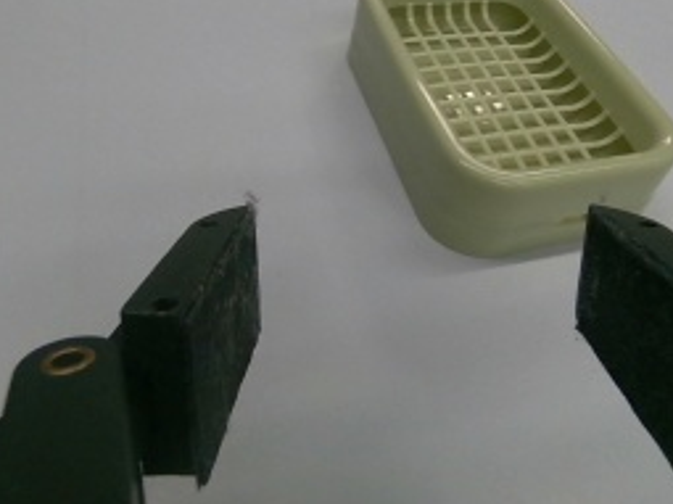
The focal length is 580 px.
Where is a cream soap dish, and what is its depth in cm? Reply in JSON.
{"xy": [513, 106], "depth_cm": 21.2}
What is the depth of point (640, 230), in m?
0.09
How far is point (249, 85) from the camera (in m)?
0.23
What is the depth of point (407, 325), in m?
0.17
